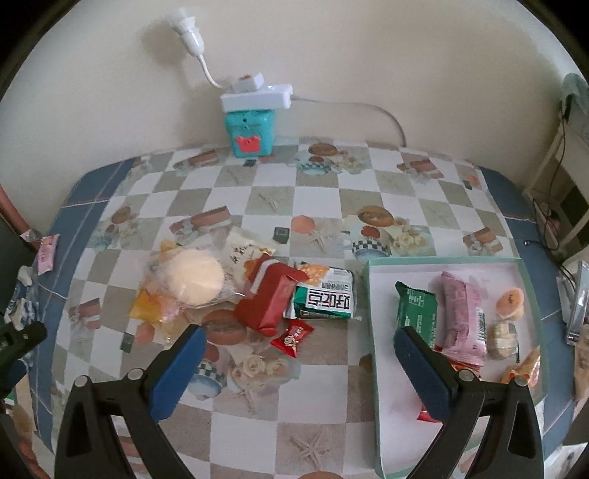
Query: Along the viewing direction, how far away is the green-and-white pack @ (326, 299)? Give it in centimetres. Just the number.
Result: 21.1
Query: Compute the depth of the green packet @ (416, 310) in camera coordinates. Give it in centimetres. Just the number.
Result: 20.0
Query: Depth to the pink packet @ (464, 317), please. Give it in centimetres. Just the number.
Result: 18.3
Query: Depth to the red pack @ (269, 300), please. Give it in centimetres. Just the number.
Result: 19.5
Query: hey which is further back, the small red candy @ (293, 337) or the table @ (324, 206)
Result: table
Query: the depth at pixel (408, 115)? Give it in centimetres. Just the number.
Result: 33.6
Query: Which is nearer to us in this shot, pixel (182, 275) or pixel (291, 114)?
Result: pixel (182, 275)
